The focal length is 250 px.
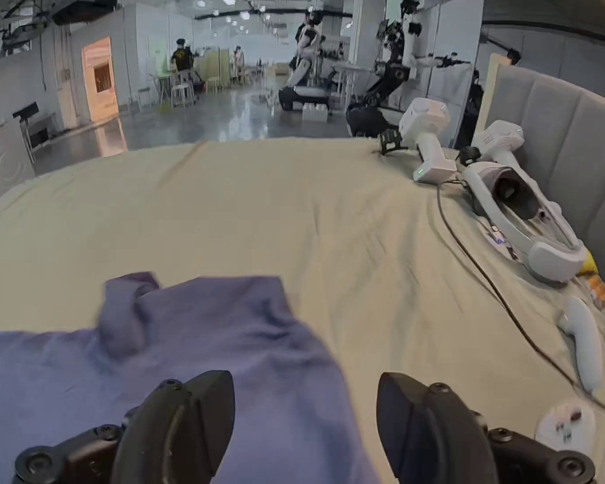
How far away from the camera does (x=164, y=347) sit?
0.181 meters

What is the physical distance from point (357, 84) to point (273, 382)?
4.005m

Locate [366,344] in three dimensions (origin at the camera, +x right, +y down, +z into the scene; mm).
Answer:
(54, 86, 197)

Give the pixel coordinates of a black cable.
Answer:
[482, 271]

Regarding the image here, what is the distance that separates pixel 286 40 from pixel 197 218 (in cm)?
630.4

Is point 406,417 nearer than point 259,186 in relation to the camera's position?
Yes

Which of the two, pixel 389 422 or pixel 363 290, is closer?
pixel 389 422

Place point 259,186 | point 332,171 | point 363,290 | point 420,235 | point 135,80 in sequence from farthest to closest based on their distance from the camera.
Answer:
point 135,80
point 332,171
point 259,186
point 420,235
point 363,290

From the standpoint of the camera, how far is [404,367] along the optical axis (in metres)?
0.179

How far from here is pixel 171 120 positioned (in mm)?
3378

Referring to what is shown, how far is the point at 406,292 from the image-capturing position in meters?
0.243

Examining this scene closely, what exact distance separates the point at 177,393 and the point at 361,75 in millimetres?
3990

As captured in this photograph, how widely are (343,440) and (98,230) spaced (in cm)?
41.9

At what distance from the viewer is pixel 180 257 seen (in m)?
0.273

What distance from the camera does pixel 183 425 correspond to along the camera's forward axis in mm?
59

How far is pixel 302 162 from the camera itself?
50.6 centimetres

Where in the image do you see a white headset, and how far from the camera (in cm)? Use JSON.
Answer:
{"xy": [529, 218], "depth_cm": 37.3}

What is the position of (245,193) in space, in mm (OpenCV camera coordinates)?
(-91, -79, 394)

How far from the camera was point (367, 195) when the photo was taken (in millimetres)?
402
